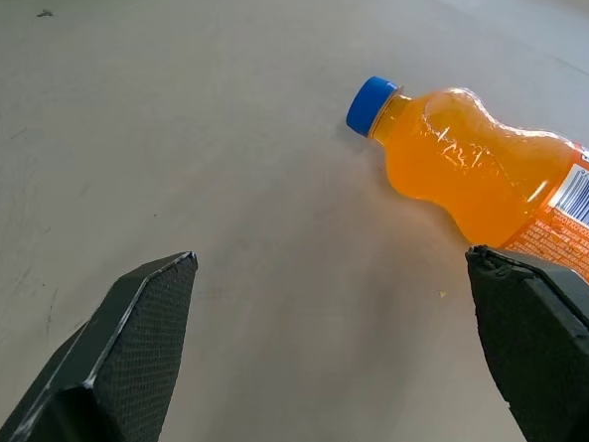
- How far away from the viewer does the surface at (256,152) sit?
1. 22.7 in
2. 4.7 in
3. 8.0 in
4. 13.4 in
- 3. 8.0 in
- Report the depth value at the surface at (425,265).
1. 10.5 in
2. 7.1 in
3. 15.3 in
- 2. 7.1 in
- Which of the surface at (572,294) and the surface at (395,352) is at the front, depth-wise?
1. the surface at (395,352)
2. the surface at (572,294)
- 2. the surface at (572,294)
